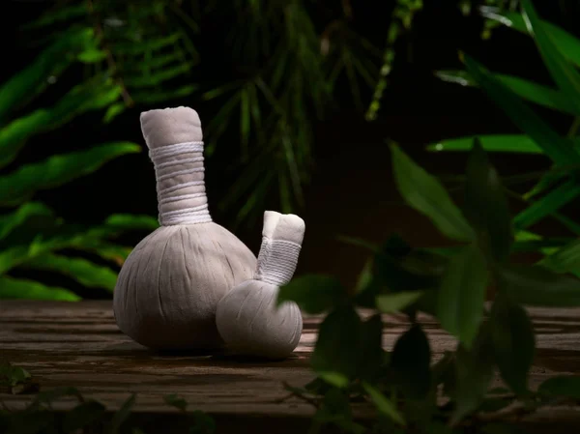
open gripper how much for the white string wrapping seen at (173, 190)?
35 millimeters
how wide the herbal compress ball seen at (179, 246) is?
86 millimeters
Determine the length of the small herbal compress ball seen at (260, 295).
101 millimeters
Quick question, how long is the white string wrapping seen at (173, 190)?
59 millimeters
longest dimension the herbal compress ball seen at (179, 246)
174 millimeters
